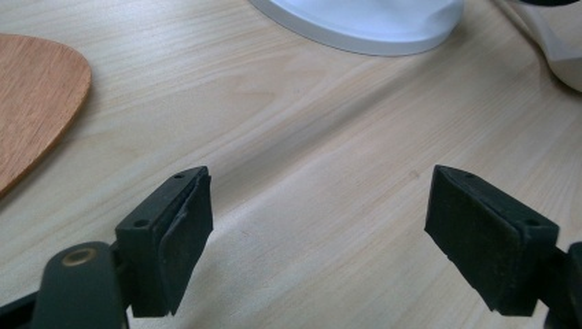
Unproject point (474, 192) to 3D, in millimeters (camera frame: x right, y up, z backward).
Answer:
(48, -7, -78)

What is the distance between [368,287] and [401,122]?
10.4 centimetres

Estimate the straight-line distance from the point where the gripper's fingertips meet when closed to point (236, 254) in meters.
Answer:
0.050

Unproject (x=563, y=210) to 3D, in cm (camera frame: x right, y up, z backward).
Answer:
(16.5, -2.8, -17.9)

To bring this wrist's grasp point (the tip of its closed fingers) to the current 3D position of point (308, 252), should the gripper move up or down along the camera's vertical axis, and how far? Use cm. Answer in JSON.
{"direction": "down", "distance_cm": 3.3}

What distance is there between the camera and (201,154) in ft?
0.498

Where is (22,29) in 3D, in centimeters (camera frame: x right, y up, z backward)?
(-15.3, 7.7, -16.9)

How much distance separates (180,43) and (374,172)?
142 millimetres

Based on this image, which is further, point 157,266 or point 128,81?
point 128,81

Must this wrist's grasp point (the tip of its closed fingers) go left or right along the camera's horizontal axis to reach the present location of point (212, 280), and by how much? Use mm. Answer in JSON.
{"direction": "left", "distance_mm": 43}

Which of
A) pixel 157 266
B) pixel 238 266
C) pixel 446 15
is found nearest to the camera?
pixel 157 266

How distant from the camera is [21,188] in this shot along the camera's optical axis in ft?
0.423

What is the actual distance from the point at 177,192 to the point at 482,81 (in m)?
0.241

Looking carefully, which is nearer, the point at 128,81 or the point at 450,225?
the point at 450,225

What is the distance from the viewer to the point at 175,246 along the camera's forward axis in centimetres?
7.1

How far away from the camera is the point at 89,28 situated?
179 mm

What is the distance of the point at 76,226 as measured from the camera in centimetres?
12.5

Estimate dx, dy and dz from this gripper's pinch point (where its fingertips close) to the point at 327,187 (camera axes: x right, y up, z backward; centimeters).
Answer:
(0.9, -0.4, -4.2)

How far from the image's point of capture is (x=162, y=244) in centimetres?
6.6

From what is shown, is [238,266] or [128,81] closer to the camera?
[238,266]

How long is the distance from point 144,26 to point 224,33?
49 mm

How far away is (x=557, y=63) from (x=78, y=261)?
12.38 inches

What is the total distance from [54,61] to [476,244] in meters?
0.205

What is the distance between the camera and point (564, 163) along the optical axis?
0.652 feet

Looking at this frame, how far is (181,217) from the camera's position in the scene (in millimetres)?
75

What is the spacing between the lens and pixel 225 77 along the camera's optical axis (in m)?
0.179

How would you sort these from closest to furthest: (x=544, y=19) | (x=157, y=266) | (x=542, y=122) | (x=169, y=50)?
(x=157, y=266) → (x=169, y=50) → (x=542, y=122) → (x=544, y=19)
